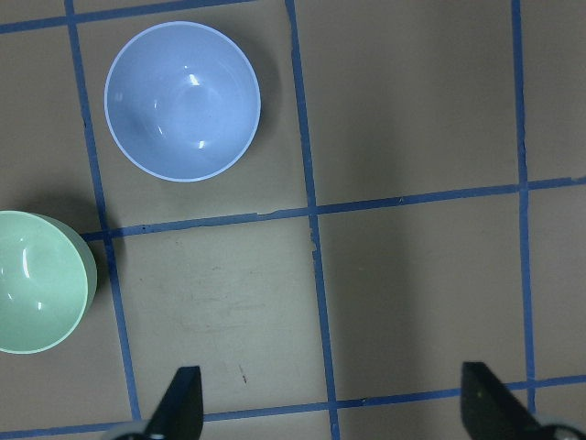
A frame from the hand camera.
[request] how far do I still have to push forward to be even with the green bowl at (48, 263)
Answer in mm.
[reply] 329
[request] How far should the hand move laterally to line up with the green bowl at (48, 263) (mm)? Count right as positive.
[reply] -302
